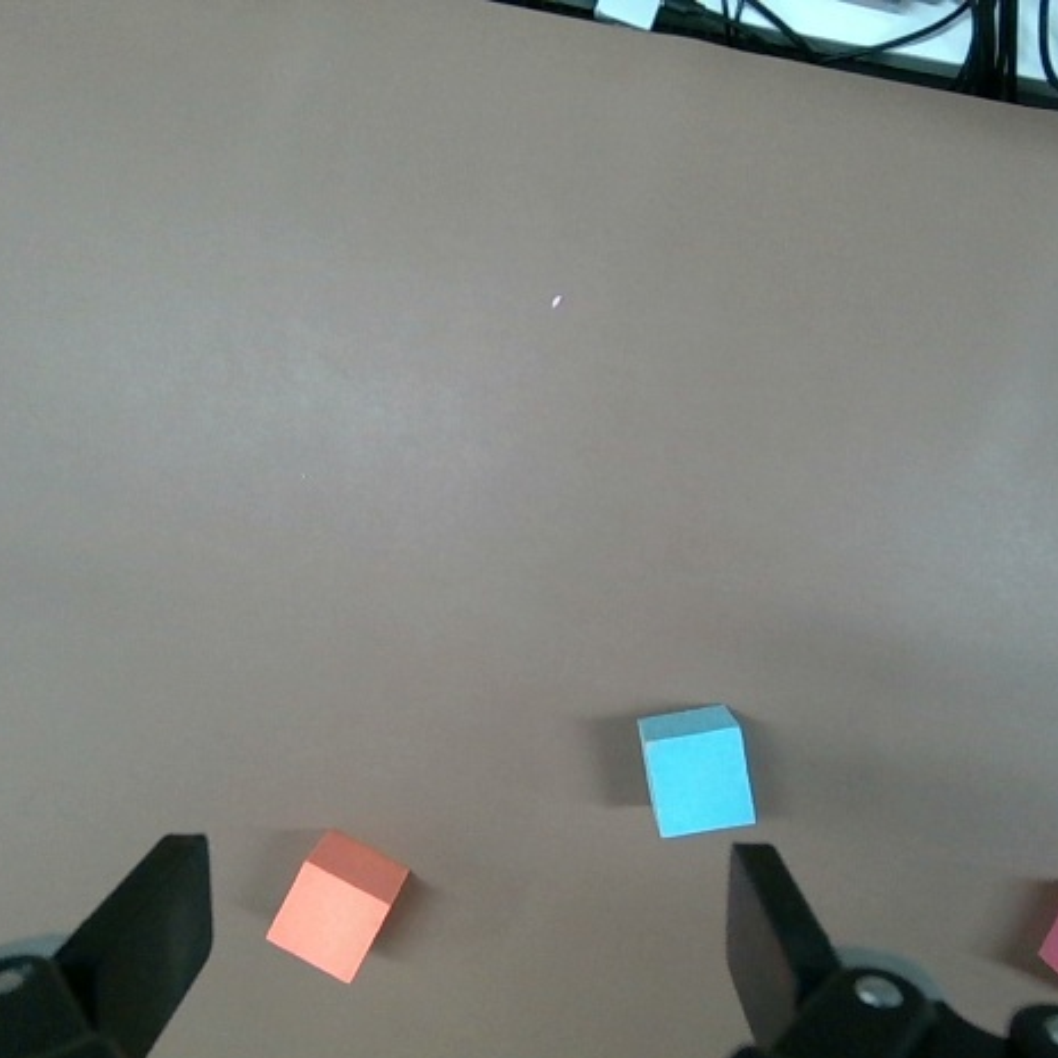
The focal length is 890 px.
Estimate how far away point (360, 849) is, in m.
0.605
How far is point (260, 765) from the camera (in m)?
0.615
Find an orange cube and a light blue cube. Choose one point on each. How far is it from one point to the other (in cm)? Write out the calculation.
Orange cube: at (344, 893), depth: about 55.7 cm
Light blue cube: at (692, 749), depth: about 53.6 cm
Gap across the image: about 23.6 cm
Depth gap = 55.7 - 53.6 = 2.1 cm
Distance = sqrt(gap across the image^2 + depth gap^2) = sqrt(23.6^2 + 2.1^2) = 23.7 cm
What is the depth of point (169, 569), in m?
0.612
